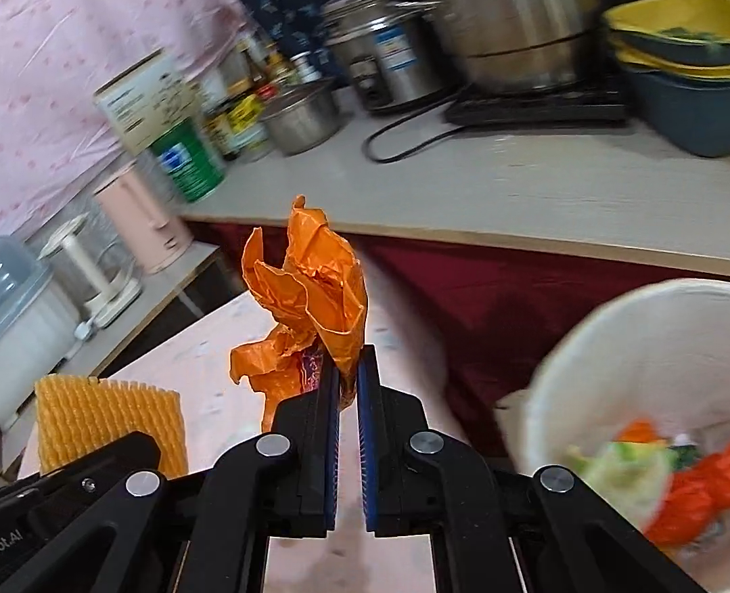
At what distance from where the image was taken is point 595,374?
316 millimetres

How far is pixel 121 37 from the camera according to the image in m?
0.86

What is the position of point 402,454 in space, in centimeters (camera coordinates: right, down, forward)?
(0.8, 3.3, 8.2)

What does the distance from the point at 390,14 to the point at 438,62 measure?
5.19 inches

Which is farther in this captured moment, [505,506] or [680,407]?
[680,407]

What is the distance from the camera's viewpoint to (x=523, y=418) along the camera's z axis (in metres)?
0.27

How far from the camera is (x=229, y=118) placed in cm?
106.0

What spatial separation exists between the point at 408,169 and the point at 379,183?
0.05 metres

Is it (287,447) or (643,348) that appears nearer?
(287,447)

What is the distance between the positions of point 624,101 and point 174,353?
26.62 inches

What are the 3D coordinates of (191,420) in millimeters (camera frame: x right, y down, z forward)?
(-194, 145, 435)

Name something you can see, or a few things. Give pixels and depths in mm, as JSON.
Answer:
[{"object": "orange wrapper", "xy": [309, 292], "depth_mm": 123}, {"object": "white trash bin", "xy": [685, 305], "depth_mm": 272}]

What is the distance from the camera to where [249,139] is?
0.94 meters

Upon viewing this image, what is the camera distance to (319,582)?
247 mm

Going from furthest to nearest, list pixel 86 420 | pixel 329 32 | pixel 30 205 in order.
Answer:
pixel 30 205 → pixel 329 32 → pixel 86 420

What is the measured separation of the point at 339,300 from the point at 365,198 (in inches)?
18.53

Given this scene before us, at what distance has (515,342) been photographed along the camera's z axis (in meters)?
0.70

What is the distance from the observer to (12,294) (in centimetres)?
67.5
